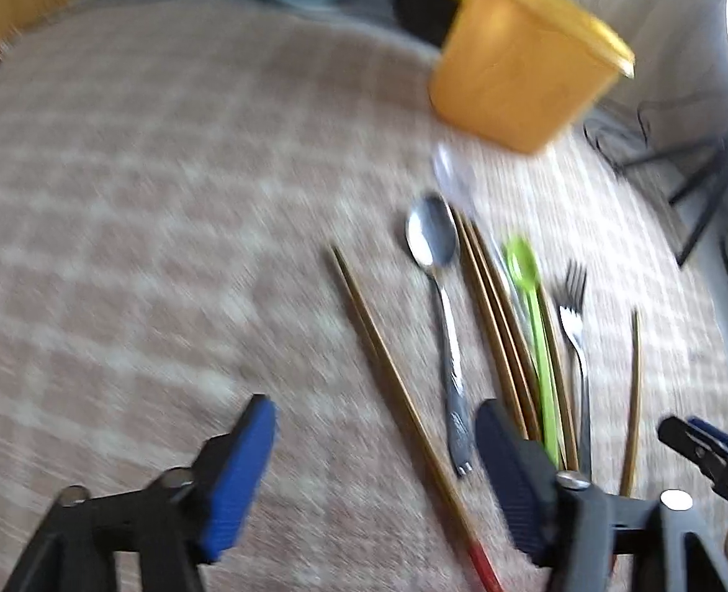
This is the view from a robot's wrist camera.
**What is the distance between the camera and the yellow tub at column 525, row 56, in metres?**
Maybe 0.22 m.

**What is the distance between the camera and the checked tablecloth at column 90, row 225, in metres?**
Maybe 0.18 m.

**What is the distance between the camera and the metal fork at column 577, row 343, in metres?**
Maybe 0.24 m.

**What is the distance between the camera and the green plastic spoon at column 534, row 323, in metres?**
Maybe 0.22 m.

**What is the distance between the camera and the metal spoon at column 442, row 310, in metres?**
Maybe 0.22 m.

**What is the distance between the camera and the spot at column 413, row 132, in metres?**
Maybe 0.29 m.

